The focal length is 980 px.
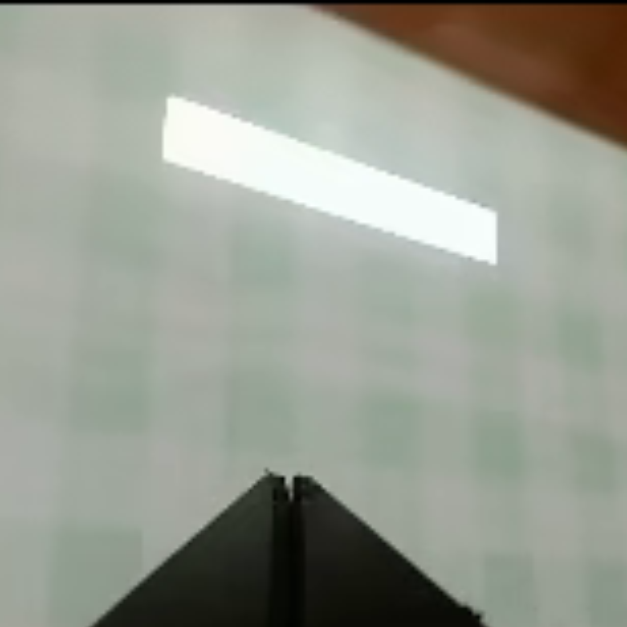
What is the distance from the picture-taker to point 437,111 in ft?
1.936

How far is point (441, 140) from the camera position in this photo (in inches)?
23.03

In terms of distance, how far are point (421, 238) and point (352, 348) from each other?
3.48 inches

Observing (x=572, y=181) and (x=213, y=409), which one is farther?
(x=572, y=181)

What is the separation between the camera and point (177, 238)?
0.461 meters

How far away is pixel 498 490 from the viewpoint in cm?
52.4

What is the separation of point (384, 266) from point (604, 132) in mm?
248

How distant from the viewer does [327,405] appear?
480mm

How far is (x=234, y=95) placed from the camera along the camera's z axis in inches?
19.88

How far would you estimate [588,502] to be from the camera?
0.558 metres

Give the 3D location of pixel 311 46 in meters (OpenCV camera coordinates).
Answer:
(-0.001, -0.147, 0.545)

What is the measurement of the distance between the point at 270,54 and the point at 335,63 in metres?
0.043

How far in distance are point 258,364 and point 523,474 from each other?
0.564 ft

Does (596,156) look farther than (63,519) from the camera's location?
Yes

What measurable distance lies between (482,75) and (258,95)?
0.593 ft

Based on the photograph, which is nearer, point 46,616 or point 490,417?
point 46,616

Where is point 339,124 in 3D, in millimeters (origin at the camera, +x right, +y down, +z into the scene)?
(14, -104, 541)

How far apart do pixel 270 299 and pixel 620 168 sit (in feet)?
1.048

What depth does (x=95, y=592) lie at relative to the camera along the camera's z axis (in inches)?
15.20

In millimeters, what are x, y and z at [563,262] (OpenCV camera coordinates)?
(157, -32, 615)

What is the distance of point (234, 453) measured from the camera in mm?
442
